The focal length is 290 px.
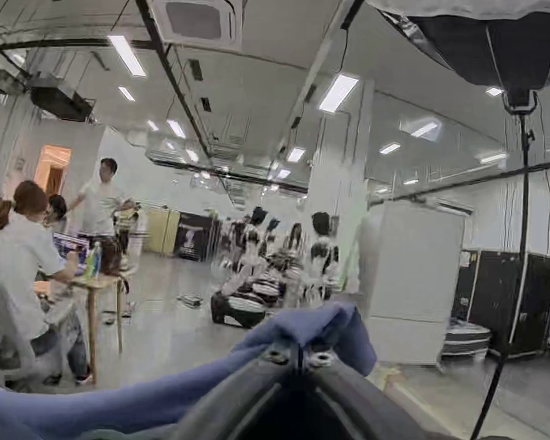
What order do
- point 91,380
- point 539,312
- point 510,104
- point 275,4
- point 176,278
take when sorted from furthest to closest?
point 176,278, point 275,4, point 539,312, point 91,380, point 510,104

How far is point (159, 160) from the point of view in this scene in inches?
294.22

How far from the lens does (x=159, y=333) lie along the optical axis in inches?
108.78

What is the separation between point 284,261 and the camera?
2652mm

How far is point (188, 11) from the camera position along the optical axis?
90.93 inches

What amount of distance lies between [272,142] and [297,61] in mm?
2830

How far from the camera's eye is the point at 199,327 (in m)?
3.178

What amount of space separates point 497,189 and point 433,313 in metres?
5.144

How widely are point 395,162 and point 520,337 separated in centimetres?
562.2

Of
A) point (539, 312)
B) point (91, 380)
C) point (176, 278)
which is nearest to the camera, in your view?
point (91, 380)

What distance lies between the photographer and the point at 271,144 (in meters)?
8.006

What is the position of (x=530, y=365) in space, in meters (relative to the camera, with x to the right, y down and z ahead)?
(3.349, 2.011, 2.427)

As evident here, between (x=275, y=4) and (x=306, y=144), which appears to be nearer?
(x=275, y=4)

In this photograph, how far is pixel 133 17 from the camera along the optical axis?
408.4cm

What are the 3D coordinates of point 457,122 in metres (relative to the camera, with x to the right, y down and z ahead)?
(4.671, -2.540, 6.058)

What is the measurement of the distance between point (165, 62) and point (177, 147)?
3816mm

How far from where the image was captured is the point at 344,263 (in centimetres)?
330.0

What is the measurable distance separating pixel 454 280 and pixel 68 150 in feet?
26.463

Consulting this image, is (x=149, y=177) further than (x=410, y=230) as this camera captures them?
Yes

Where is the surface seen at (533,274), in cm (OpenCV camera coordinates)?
(325.4, 72.9, 256.7)

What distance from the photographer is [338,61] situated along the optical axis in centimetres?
512.3

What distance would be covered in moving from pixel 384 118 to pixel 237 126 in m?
4.101

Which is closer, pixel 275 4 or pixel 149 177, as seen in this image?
pixel 275 4
